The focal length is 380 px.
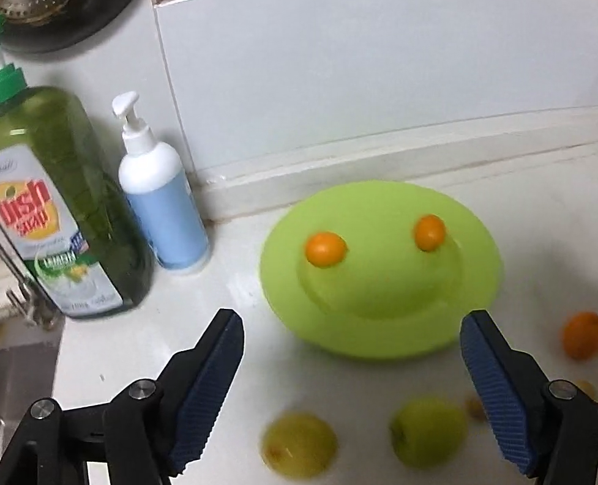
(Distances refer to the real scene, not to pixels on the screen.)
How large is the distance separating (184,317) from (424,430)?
237 millimetres

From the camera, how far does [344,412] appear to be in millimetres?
257

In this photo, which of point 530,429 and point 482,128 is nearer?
point 530,429

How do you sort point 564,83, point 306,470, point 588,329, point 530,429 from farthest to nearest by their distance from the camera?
point 564,83 → point 588,329 → point 306,470 → point 530,429

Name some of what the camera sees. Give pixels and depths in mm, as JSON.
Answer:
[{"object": "lime-green plate", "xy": [381, 335], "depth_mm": 287}, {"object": "white pump bottle", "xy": [161, 194], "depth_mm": 308}, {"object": "green dish-soap bottle", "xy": [57, 194], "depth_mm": 250}]

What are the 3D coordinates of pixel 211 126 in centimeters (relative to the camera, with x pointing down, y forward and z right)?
(-11.9, 37.5, -9.4)

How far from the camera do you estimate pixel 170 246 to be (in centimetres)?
34.6

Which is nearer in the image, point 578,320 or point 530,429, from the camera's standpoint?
point 530,429

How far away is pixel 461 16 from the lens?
32.9cm

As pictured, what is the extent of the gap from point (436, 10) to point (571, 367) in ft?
1.229

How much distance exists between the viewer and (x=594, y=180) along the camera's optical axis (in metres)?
0.401

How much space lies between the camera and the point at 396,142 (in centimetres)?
42.6

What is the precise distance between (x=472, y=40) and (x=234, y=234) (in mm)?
353

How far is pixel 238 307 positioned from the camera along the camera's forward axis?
1.125 feet

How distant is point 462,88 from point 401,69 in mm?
89

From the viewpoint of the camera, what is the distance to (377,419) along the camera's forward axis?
249 mm

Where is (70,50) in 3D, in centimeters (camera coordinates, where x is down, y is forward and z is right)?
(-17.8, 28.3, -23.2)

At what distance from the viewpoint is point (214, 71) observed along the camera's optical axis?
335 millimetres
